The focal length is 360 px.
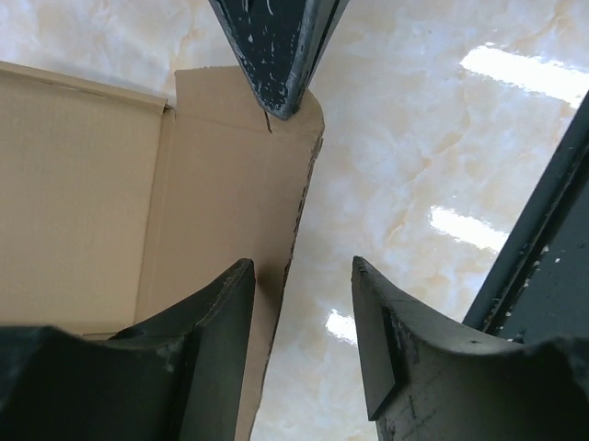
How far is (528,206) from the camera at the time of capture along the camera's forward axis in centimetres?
21.6

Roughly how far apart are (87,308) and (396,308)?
0.909 ft

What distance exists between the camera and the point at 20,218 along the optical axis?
0.815 ft

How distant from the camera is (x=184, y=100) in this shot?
9.49 inches

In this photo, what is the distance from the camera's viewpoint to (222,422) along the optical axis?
94 millimetres

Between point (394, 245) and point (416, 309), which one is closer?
point (416, 309)

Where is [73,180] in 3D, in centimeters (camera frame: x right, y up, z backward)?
(-16.2, 2.9, -25.6)

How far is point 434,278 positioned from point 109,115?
0.831 ft

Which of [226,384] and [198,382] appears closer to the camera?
[198,382]

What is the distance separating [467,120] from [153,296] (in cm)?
25.9

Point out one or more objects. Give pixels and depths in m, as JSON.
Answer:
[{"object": "cardboard", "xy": [92, 202], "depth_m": 0.266}]

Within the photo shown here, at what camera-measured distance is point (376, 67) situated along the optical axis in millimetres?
227

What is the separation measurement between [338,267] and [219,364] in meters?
0.170

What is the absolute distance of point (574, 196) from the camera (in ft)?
0.679

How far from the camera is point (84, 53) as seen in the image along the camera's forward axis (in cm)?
28.4

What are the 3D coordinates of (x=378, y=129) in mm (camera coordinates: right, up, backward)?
(51, 60, -232)

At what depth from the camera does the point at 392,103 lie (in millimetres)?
228
